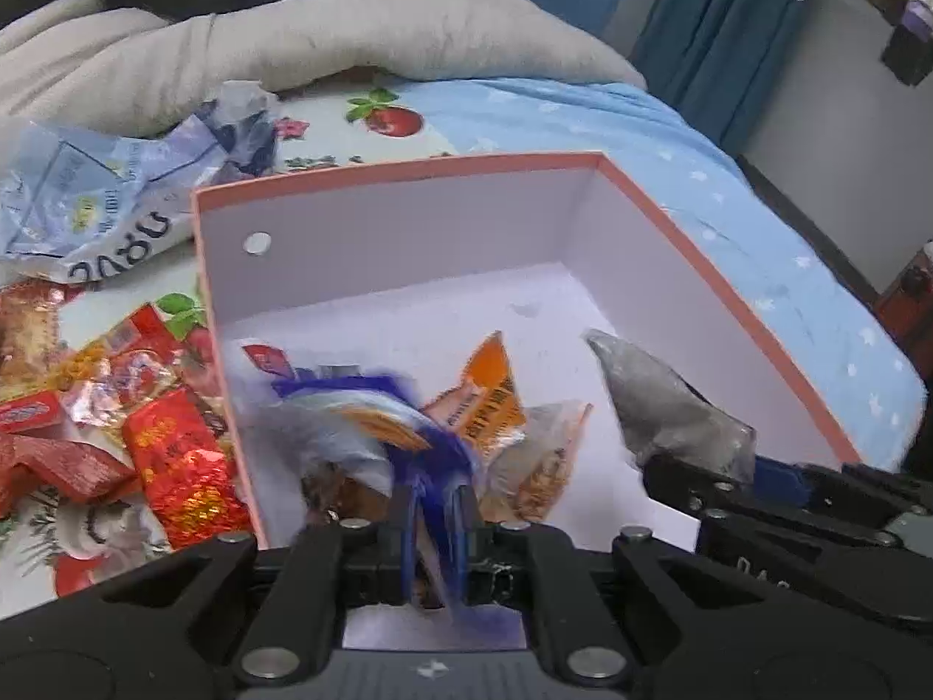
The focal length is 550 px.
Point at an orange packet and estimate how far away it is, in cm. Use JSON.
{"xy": [492, 397], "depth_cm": 33.0}
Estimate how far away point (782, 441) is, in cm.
30.5
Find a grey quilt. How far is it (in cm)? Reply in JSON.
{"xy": [229, 47], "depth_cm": 51.6}
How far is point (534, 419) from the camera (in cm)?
32.9
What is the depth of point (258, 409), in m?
0.269
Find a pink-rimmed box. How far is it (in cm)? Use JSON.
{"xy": [633, 245], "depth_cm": 40.0}
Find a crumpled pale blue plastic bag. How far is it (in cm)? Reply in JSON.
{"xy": [97, 193], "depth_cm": 39.3}
